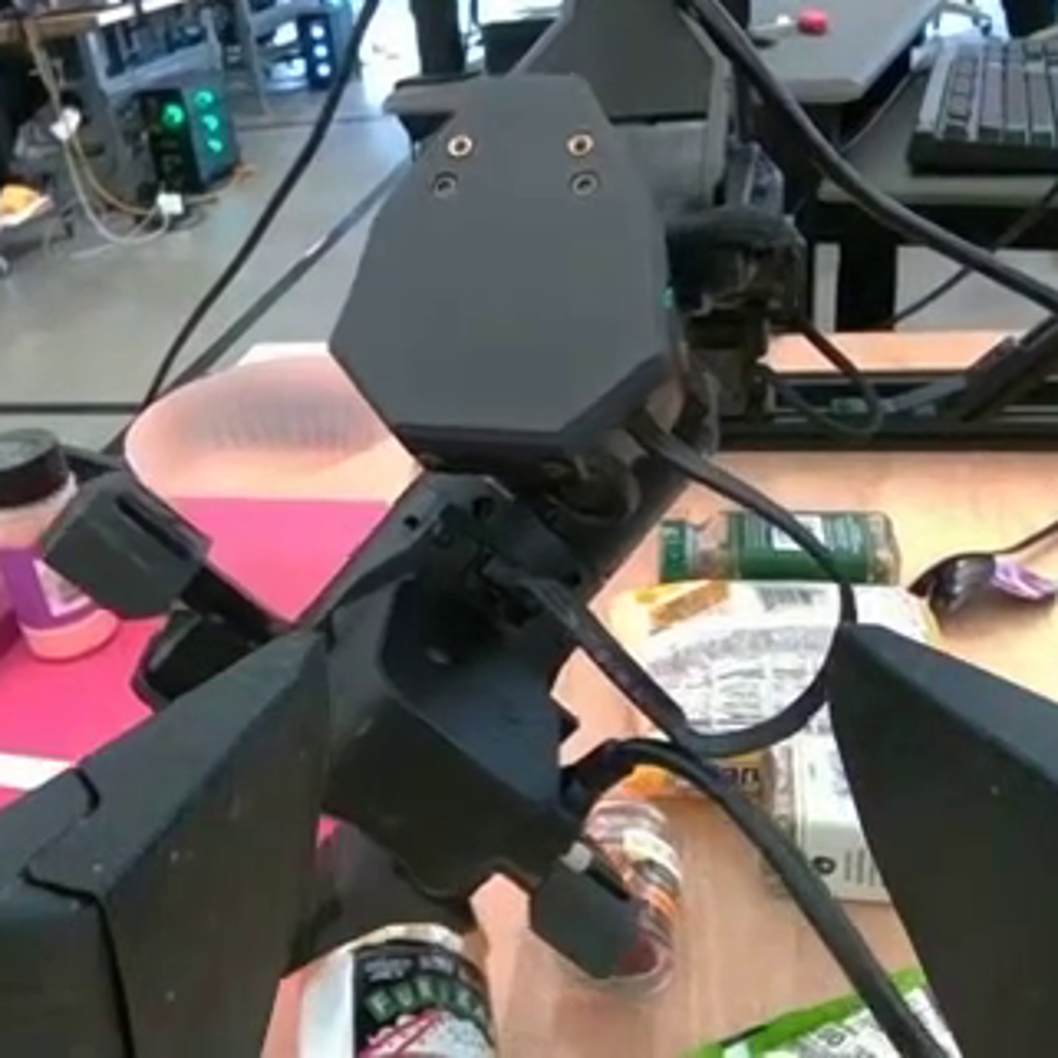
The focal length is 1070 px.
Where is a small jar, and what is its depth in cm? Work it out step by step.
Pixel: (21, 482)
Endpoints: (6, 431), (77, 658)
Apparent size = sqrt((77 - 6)^2 + (658 - 431)^2) = 238 px
Real size: about 11.9 cm
Depth = focal length * real size / apparent size = 1070 * 11.9 / 238 = 53.5 cm
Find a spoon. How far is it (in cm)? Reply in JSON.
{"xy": [950, 581], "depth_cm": 50.7}
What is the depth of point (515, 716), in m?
0.228
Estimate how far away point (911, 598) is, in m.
0.467
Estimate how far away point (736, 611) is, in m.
0.450
